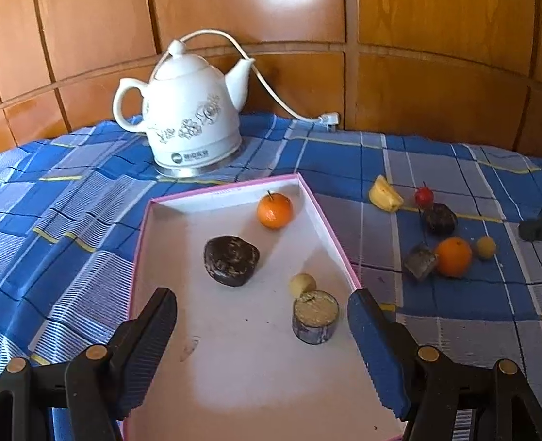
[INFO] pixel (245, 265) distance to camera: 10 inches
[INFO] pixel (412, 313)–pixel (430, 8) distance: 19 inches
[INFO] range to pixel (122, 268): 11 inches
[INFO] camera range to pixel (330, 39): 18 inches
[INFO] Euclidean pixel (420, 16)–pixel (122, 268): 23 inches
[INFO] estimated depth of pixel (426, 288): 10 inches
